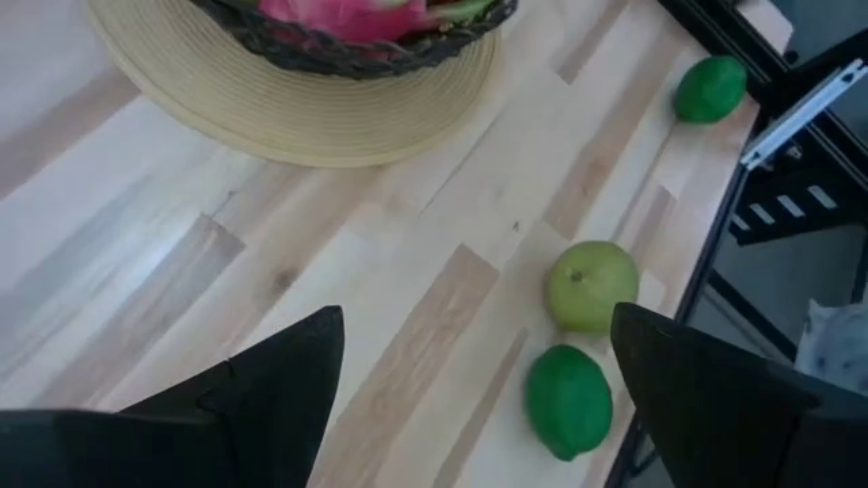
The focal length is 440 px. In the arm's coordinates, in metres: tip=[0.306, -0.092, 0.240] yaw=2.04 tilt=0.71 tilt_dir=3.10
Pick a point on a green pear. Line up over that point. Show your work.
Green pear: pixel (592, 283)
Where the gripper would land: (327, 350)
Gap right in the image: about 0.198 m
Gap up in the image: about 0.052 m
Image right, in the arm's axes = (cos(yaw), sin(yaw)) = (cos(2.04), sin(2.04)) = (-0.452, 0.892)
Image up, in the arm's axes = (-sin(yaw), cos(yaw)) = (-0.892, -0.452)
Move = gap right * image right + gap up * image up = 0.198 * (-0.452, 0.892) + 0.052 * (-0.892, -0.452) = (-0.136, 0.153) m
Target = tip + move = (0.306, -0.092) + (-0.136, 0.153) = (0.170, 0.061) m
Length of the move = sqrt((-0.136)^2 + 0.153^2) = 0.205 m
Lined up already (within 0.02 m)? 0.205 >= 0.02, so no
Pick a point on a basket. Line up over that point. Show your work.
Basket: pixel (318, 54)
Where the gripper would land: (327, 350)
Gap right in the image: about -0.032 m
Gap up in the image: about 0.185 m
Image right, in the arm's axes = (cos(yaw), sin(yaw)) = (cos(2.04), sin(2.04)) = (-0.452, 0.892)
Image up, in the arm's axes = (-sin(yaw), cos(yaw)) = (-0.892, -0.452)
Move = gap right * image right + gap up * image up = -0.032 * (-0.452, 0.892) + 0.185 * (-0.892, -0.452) = (-0.151, -0.112) m
Target = tip + move = (0.306, -0.092) + (-0.151, -0.112) = (0.155, -0.204) m
Length of the move = sqrt((-0.151)^2 + (-0.112)^2) = 0.188 m
Lined up already (within 0.02 m)? 0.188 >= 0.02, so no
